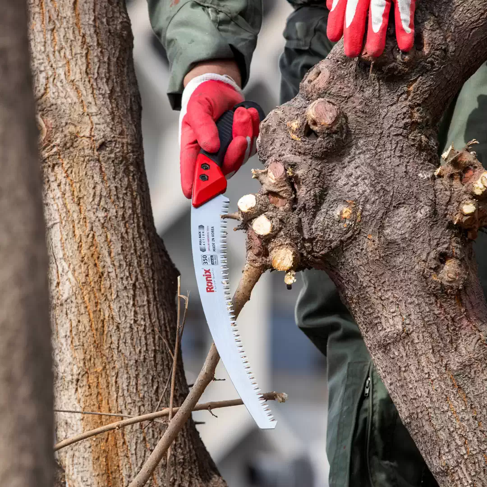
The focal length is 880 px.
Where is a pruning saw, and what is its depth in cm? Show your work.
Position in the image: (218, 267)
Endpoints: (218, 121), (261, 427)
Span in the image = √((261 − 218)² + (427 − 121)²) = 309 px
True span ≈ 44.4 cm
Depth = focal length × true span / span in the image = 880 × 44.4 / 309 = 126.4 cm
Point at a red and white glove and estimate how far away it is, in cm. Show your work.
Position in the image: (205, 129)
Endpoints: (190, 198), (221, 75)
Span in the image = √((221 − 190)² + (198 − 75)²) = 127 px
True span ≈ 19.2 cm
Depth = focal length × true span / span in the image = 880 × 19.2 / 127 = 133.0 cm
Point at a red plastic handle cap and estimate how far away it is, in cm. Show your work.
Position in the image: (207, 181)
Endpoints: (203, 204), (209, 158)
Span in the image = √((209 − 203)² + (204 − 158)²) = 46 px
True span ≈ 6.7 cm
Depth = focal length × true span / span in the image = 880 × 6.7 / 46 = 128.2 cm
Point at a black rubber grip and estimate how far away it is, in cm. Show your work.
Position in the image: (227, 130)
Endpoints: (209, 158), (250, 101)
Span in the image = √((250 − 209)² + (158 − 101)²) = 70 px
True span ≈ 10.6 cm
Depth = focal length × true span / span in the image = 880 × 10.6 / 70 = 133.3 cm
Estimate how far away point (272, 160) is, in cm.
115.1
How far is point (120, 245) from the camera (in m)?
1.343
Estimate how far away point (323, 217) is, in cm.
111.9
